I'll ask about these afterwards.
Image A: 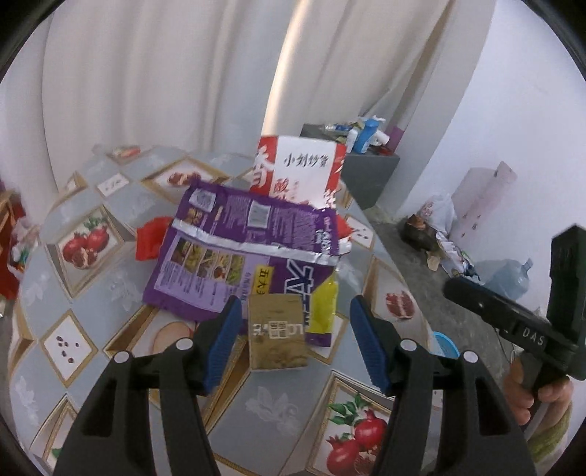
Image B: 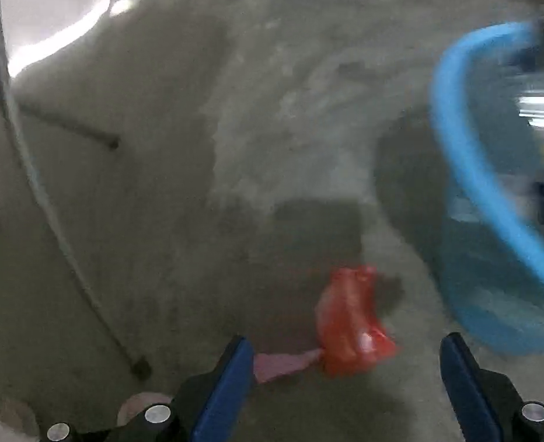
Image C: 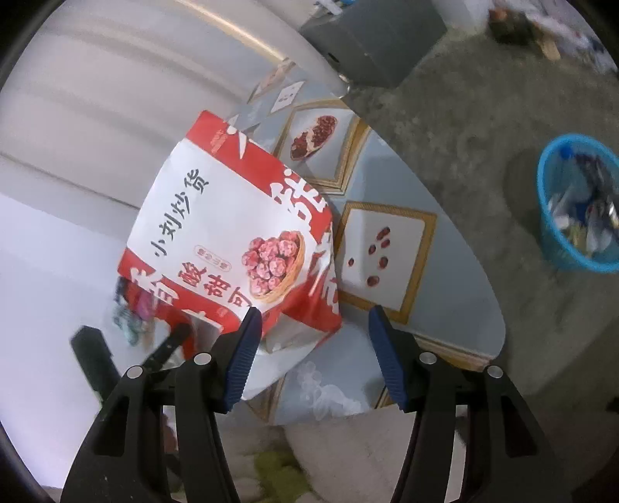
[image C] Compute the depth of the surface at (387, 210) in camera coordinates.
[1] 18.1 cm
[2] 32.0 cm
1
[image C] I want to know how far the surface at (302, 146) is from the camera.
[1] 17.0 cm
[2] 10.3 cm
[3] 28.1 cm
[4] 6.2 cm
3
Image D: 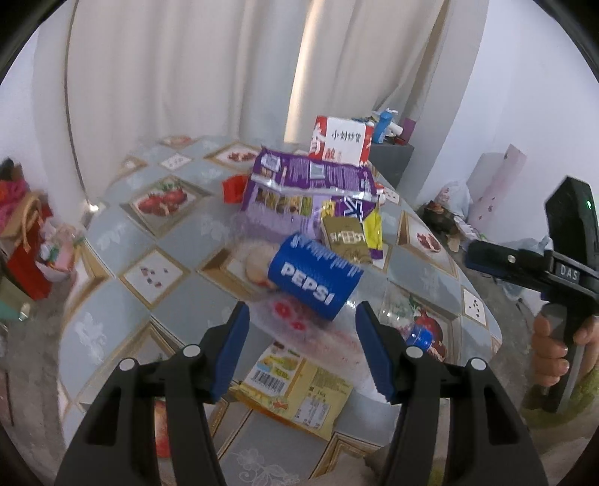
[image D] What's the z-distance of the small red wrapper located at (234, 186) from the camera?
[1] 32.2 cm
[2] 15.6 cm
1
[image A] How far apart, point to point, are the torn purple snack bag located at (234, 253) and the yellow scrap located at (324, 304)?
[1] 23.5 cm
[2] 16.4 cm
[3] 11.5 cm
3
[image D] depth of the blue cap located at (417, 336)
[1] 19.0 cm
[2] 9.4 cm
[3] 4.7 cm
1
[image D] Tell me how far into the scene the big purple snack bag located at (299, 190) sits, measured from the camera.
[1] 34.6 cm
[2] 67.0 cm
1
